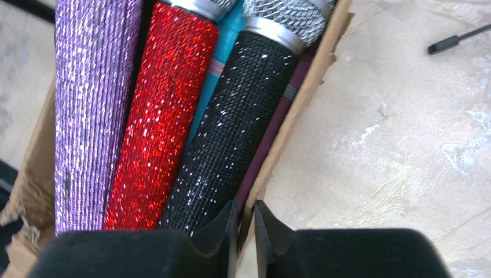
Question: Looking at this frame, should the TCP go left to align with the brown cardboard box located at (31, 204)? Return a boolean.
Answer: true

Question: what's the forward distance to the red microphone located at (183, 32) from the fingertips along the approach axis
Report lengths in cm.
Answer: About 5.5 cm along the axis.

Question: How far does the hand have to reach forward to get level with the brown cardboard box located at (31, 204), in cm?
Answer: 1.9 cm from the fingertips.

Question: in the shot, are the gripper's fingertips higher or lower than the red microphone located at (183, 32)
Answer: The gripper's fingertips are lower in the shot.

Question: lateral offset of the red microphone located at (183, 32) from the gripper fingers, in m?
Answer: For the red microphone located at (183, 32): 0.033 m to the left.

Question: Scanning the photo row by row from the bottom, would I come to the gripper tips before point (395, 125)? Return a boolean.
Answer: True.

